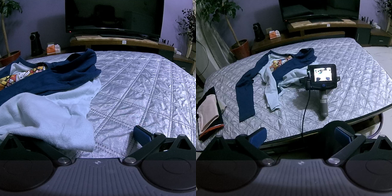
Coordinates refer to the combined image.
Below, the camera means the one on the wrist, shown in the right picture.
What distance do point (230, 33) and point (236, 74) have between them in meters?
1.006

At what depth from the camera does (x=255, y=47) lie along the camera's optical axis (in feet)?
3.605

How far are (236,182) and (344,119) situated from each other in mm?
387

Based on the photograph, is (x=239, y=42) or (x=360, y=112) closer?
(x=360, y=112)

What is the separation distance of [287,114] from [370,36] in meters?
1.513

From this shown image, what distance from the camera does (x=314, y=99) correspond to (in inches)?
17.00

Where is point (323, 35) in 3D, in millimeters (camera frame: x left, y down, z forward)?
(-310, -675, 1043)

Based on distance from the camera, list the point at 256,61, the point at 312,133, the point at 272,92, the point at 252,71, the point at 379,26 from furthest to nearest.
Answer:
the point at 379,26 → the point at 256,61 → the point at 252,71 → the point at 272,92 → the point at 312,133

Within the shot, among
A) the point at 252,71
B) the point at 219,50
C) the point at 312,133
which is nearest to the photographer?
the point at 312,133

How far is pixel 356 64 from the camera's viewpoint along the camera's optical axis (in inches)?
20.27

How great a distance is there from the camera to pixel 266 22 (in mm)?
1167

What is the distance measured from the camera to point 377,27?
1142 mm

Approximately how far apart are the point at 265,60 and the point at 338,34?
92.4 centimetres

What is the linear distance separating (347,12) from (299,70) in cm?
120.6

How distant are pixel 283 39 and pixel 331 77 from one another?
95.2cm

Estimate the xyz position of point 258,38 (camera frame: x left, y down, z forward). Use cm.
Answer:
(42.4, -70.2, 113.4)

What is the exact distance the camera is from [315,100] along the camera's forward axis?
0.428 m

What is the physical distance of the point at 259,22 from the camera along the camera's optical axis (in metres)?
1.144

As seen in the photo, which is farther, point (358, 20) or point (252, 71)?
point (358, 20)

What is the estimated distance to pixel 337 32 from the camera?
1032mm

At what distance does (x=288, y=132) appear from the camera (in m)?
0.367

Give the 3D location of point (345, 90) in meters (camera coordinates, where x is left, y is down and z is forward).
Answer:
(-0.213, -0.034, 0.433)
